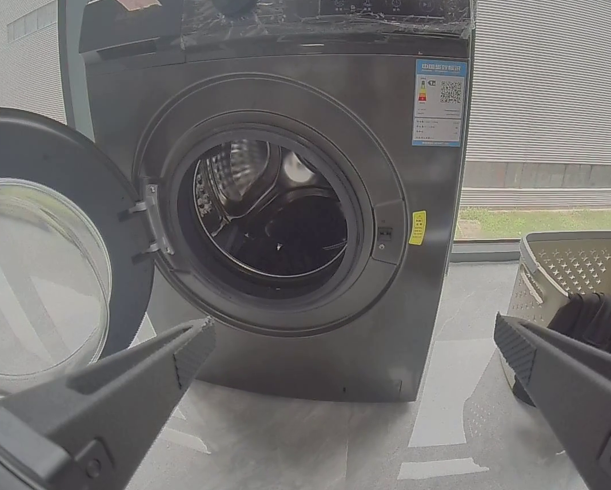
> depth of pixel <397, 283>
Answer in a sentence.
From where the picture was taken, pixel <397, 283> is about 0.468 m away.
> I need to know if pixel <587, 315> is closer than 0.9 m to the camera.
Yes.
> what is distance of pixel <328, 311> to the camera
Answer in a sentence.
In this image, the depth of pixel <328, 311> is roughly 0.530 m.
